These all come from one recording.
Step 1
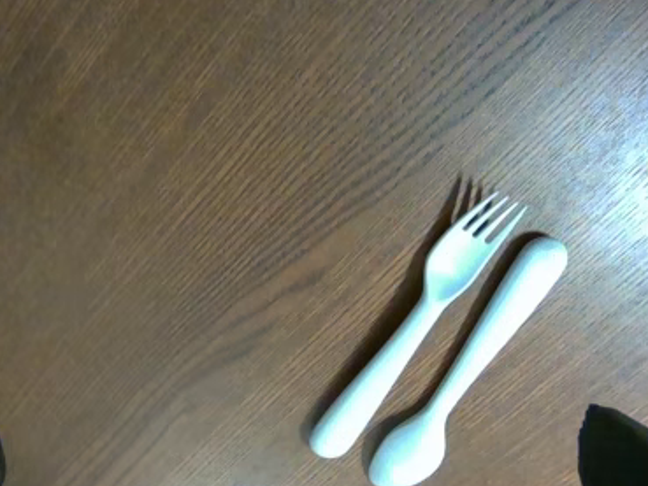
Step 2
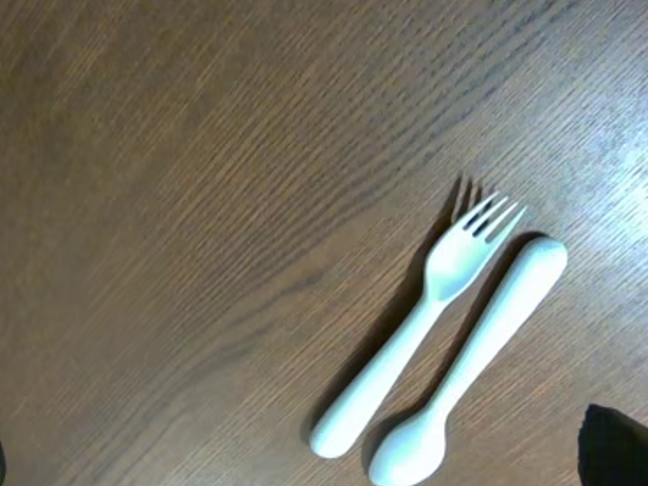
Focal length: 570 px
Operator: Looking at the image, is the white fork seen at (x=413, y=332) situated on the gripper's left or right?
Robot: right
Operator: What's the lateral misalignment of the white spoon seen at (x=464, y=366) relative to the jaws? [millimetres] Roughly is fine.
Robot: right: 91 mm
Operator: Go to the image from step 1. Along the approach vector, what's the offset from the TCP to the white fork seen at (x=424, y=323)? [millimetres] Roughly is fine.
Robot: 151 mm
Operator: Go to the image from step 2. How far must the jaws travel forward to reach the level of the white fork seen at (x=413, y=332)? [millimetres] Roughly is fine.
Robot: 151 mm
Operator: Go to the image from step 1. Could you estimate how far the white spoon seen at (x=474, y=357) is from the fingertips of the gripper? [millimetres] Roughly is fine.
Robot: 205 mm
